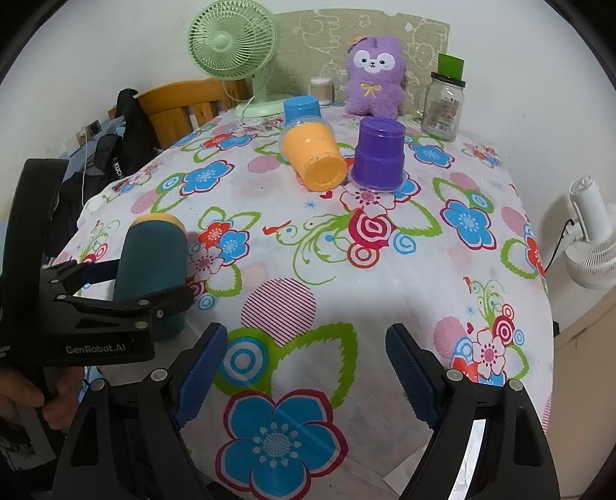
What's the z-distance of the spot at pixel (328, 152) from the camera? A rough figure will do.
24 cm
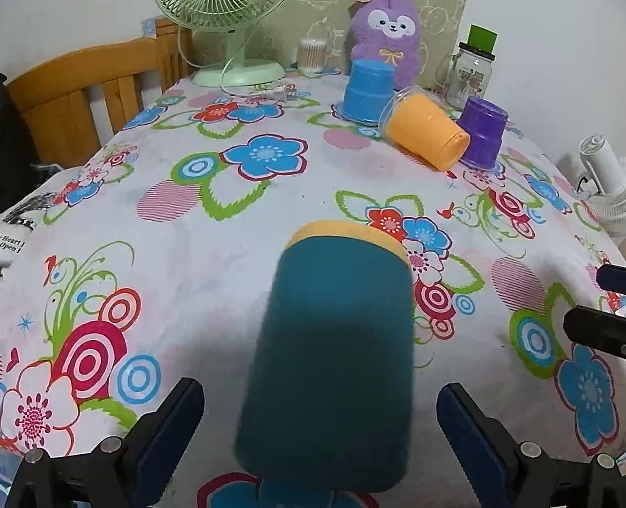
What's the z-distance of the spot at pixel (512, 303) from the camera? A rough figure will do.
19 cm
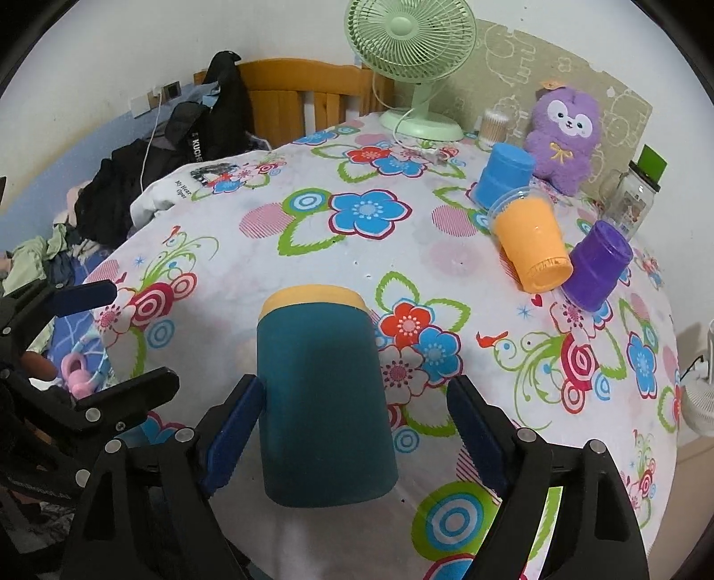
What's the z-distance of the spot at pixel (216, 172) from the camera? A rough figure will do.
48 cm
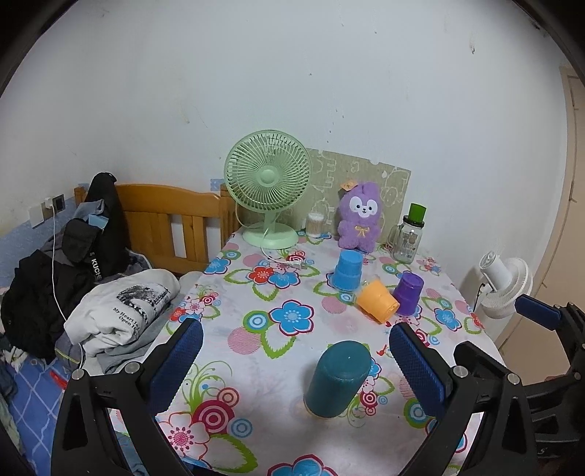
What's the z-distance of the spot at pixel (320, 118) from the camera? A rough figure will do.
61 cm
